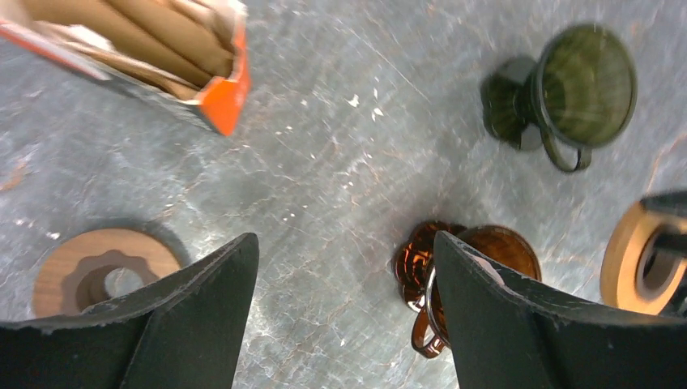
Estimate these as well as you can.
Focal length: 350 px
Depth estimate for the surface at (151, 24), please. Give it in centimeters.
19.7 cm

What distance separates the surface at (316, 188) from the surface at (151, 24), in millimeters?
174 mm

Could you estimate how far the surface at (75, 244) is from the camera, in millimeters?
250 mm

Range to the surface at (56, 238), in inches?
10.7 in

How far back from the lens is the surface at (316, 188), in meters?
0.320 m

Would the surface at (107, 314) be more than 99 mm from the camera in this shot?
no

